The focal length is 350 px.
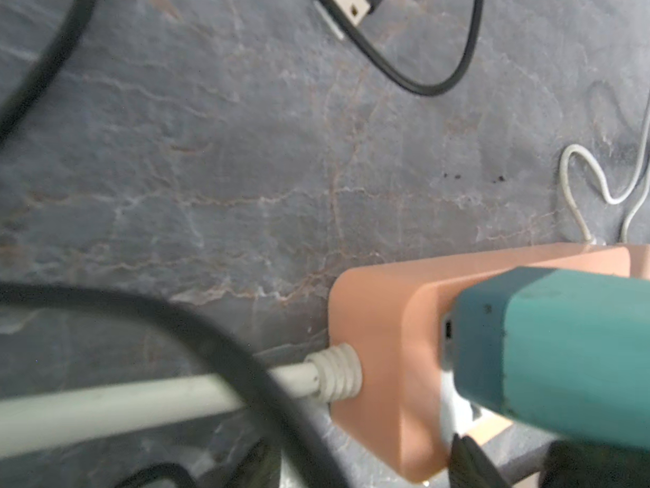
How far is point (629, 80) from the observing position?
0.722 feet

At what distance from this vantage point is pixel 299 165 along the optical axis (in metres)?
0.096

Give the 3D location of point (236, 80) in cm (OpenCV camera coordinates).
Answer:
(-2.0, -3.6, 8.6)

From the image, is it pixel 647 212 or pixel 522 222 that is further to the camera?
pixel 647 212

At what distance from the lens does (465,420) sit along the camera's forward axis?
9.4 cm

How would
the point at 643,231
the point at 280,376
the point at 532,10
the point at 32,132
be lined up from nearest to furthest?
the point at 32,132 < the point at 280,376 < the point at 532,10 < the point at 643,231

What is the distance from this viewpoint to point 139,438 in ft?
0.265

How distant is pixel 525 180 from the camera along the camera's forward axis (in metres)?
0.157

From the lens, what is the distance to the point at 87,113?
0.072m

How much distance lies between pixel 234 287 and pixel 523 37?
0.155 meters

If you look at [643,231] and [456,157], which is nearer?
[456,157]

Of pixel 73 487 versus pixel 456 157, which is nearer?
pixel 73 487

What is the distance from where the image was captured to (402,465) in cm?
8.3

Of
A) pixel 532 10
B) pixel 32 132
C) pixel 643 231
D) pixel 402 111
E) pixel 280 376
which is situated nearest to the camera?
pixel 32 132

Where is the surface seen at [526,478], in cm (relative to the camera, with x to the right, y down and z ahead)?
(10.9, 11.8, 17.8)

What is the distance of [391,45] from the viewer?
109 mm

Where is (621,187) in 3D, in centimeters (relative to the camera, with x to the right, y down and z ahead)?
(20.7, -3.7, 22.6)

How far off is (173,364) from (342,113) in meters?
0.074

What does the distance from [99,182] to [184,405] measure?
1.80 inches

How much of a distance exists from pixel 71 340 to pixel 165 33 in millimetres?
60

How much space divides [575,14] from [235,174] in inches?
7.77

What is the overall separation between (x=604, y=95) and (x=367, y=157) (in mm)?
191

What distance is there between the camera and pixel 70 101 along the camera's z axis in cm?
7.1
